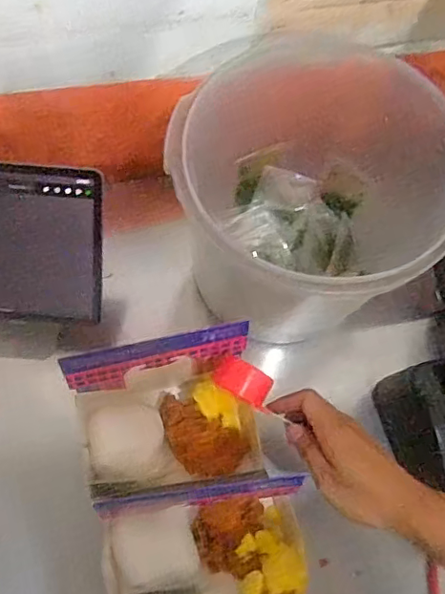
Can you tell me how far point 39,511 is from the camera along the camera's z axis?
56.8cm

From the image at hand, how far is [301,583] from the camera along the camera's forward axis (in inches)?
20.47

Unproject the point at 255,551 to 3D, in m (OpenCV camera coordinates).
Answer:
(0.032, 0.251, 0.537)

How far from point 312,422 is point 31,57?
43.7 cm

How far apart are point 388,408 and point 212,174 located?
333mm

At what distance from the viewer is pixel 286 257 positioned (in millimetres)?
651

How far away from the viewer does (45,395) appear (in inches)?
23.72

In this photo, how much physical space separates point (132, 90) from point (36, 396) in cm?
35.9

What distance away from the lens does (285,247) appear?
65.0cm

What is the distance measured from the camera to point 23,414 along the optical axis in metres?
0.597

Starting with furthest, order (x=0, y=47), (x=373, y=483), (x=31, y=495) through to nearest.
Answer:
1. (x=31, y=495)
2. (x=0, y=47)
3. (x=373, y=483)

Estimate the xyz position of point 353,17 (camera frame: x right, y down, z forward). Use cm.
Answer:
(12.6, -27.1, 56.7)

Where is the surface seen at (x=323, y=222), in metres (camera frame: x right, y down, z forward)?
(0.117, -0.088, 0.675)

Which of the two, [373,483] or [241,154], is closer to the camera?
[373,483]

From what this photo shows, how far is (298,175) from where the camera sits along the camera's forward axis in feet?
2.209

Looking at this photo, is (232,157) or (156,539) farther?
(232,157)

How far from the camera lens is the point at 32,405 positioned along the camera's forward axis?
0.601m

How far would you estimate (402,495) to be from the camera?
0.451 m

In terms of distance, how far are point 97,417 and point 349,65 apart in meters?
0.456

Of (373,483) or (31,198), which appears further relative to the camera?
(31,198)

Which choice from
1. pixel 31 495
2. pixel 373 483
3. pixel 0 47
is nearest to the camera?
pixel 373 483

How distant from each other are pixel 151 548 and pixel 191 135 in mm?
448

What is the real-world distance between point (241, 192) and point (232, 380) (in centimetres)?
26.3
